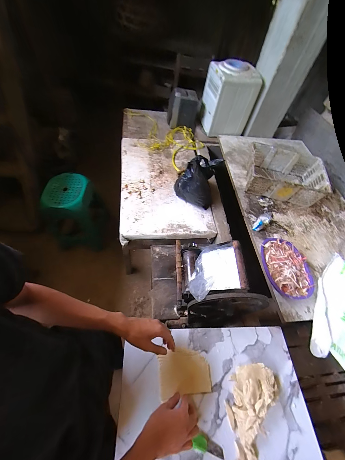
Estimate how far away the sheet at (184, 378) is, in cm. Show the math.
Edges: (181, 347), (181, 395)
True size ≈ 13.2 cm
Size in pixels = 395 − 347 = 48 px
Focal length ≈ 200 px
Depth = focal length × true size ÷ size in pixels = 200 × 13.2 ÷ 48 = 55.0 cm
